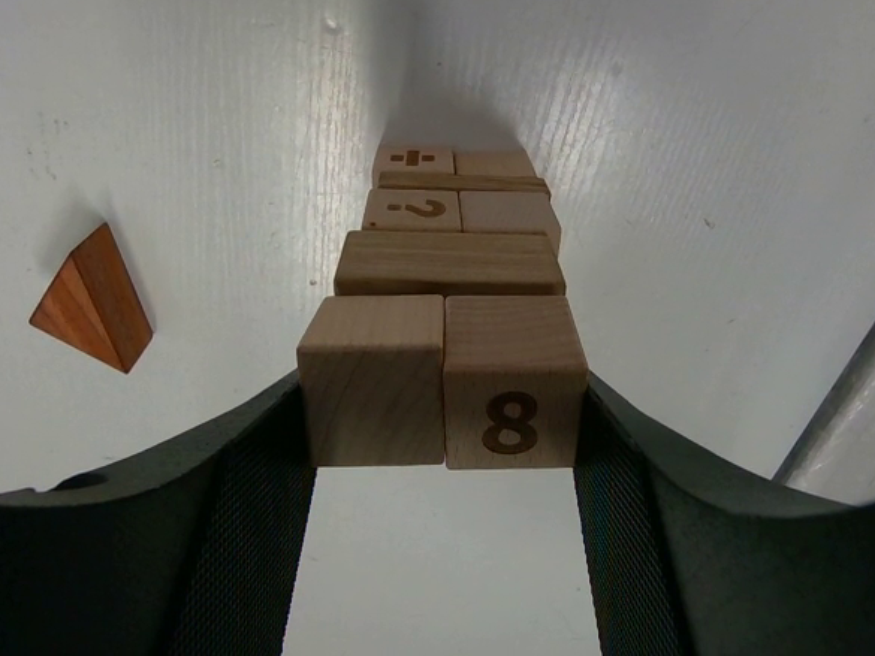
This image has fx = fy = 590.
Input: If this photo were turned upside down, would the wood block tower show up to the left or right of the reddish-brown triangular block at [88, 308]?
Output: Left.
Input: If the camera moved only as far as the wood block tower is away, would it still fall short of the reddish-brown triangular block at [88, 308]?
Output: Yes.
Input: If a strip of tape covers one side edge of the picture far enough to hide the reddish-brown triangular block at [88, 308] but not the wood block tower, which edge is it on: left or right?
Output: Left.
